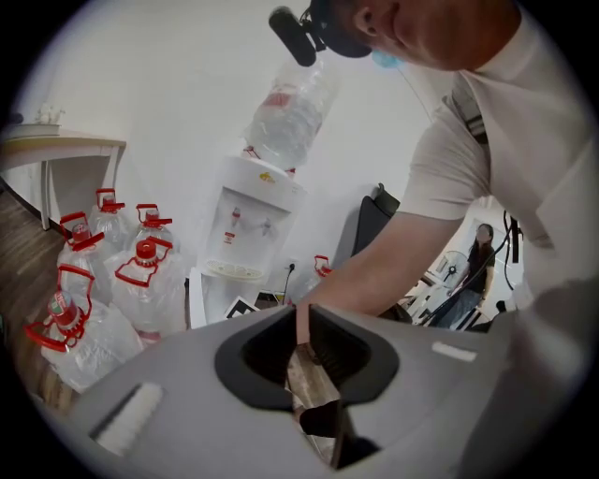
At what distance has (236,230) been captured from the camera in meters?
0.484

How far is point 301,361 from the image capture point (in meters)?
0.661

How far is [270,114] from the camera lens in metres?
0.378

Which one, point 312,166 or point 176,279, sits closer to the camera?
point 176,279

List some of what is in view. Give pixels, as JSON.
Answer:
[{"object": "clear bottle", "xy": [290, 103]}, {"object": "water dispenser", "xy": [250, 219]}]

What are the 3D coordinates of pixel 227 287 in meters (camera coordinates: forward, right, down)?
(0.552, -0.318, 0.215)

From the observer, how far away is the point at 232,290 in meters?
0.564

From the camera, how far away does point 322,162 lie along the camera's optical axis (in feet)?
2.466

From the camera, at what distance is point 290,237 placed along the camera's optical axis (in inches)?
34.57

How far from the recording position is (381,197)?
876mm

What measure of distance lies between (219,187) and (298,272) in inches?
30.39

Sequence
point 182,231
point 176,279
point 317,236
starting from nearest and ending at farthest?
point 176,279 < point 182,231 < point 317,236

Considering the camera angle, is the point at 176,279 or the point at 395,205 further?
the point at 395,205

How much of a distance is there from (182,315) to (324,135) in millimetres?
1152

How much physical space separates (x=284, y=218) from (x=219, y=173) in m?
0.265

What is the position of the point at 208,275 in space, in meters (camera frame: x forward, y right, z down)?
(0.484, -0.364, 0.147)

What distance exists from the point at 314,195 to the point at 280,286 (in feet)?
2.258

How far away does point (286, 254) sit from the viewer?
3.006 feet
